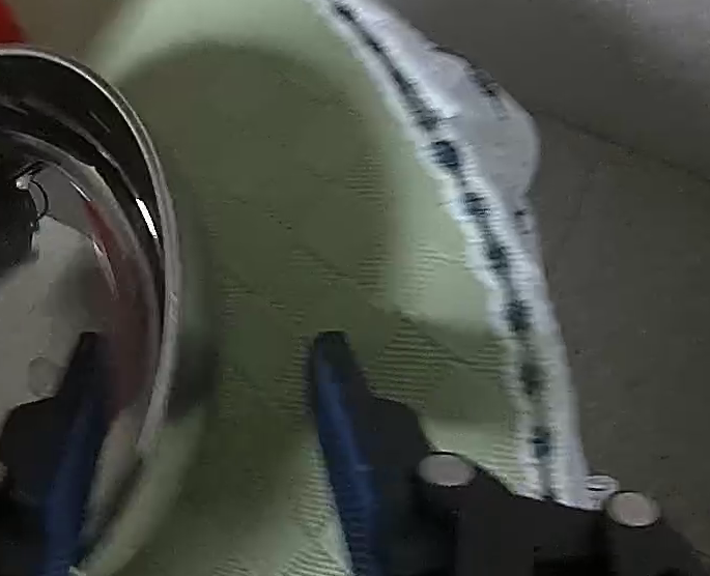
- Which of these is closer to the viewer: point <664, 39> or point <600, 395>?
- point <664, 39>
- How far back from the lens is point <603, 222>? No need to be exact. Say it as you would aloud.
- one hundred two centimetres
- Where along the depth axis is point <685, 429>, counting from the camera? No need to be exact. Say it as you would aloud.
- ninety-two centimetres
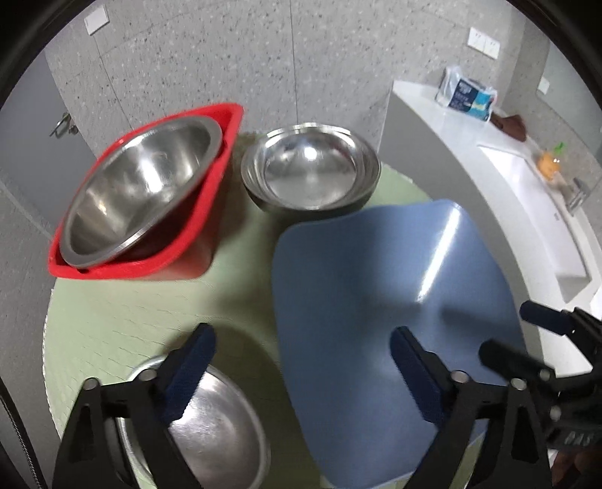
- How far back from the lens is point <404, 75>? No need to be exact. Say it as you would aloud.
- seventy-four centimetres
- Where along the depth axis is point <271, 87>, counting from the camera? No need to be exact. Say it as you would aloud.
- seventy-nine centimetres
